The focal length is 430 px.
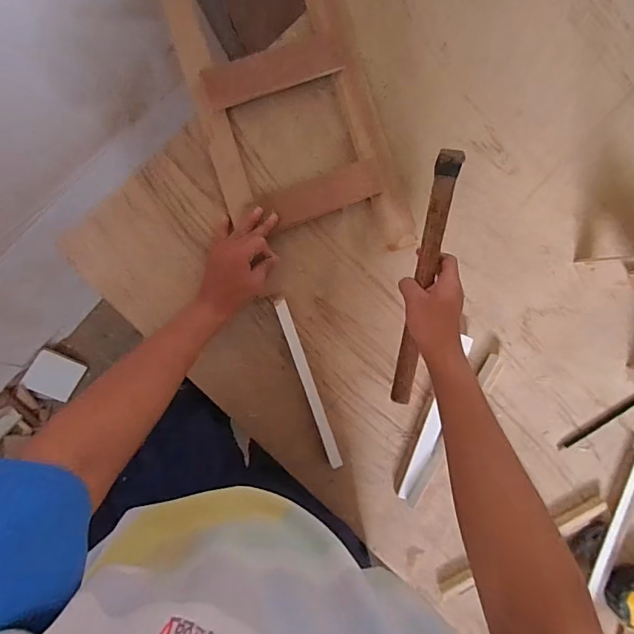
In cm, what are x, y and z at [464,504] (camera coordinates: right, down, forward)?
(13.9, 17.4, 45.4)

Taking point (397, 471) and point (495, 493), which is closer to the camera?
point (495, 493)

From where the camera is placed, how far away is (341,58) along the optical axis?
0.570 m

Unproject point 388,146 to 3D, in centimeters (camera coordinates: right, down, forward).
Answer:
(10.3, -24.9, 59.7)

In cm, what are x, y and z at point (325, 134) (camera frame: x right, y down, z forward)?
(1.2, -26.4, 58.3)

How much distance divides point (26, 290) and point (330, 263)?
2.933 feet

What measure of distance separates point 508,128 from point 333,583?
2.036 ft

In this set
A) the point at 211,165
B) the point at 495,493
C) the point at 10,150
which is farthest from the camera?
the point at 10,150

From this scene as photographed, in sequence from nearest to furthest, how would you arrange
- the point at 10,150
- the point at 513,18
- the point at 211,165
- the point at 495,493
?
the point at 495,493, the point at 211,165, the point at 513,18, the point at 10,150

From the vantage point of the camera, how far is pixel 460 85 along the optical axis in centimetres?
61.4

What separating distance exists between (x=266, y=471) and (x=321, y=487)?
3.18 inches

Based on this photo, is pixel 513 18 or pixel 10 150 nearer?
pixel 513 18

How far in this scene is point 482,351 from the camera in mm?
680

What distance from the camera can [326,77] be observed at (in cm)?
56.9

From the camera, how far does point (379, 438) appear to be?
678 millimetres

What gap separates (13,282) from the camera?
40.24 inches

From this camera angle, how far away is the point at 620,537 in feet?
2.459

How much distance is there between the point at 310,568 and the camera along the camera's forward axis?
347 millimetres

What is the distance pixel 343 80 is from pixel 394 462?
56.2 centimetres

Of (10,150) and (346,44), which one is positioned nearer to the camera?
(346,44)

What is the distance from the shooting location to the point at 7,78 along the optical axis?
2.788 ft

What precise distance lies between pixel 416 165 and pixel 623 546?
66.5 cm

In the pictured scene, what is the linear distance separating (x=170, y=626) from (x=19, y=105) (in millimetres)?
1079
